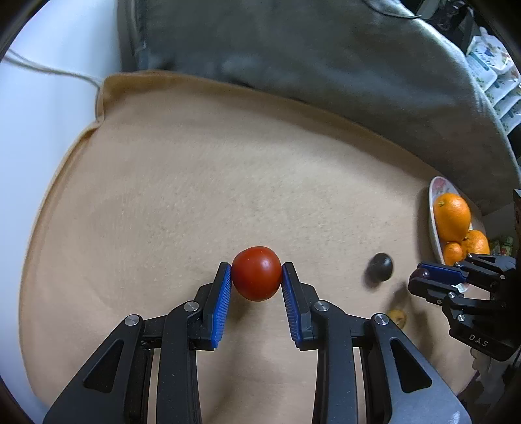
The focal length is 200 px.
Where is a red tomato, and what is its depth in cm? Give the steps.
Location: (256, 268)
Endpoints: (256, 246), (256, 301)
Apparent size = 301 - 246 = 55 px
True size ~ 3.2 cm
Distance from the camera = focal length * true size / apparent size = 200 * 3.2 / 55 = 11.6 cm
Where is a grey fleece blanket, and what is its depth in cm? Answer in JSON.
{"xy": [389, 74], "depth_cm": 13.6}
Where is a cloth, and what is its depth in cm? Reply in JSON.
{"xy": [187, 173], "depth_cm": 16.8}
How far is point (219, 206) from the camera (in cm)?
16.3
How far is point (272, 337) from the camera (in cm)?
13.2
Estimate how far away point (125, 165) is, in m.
0.158
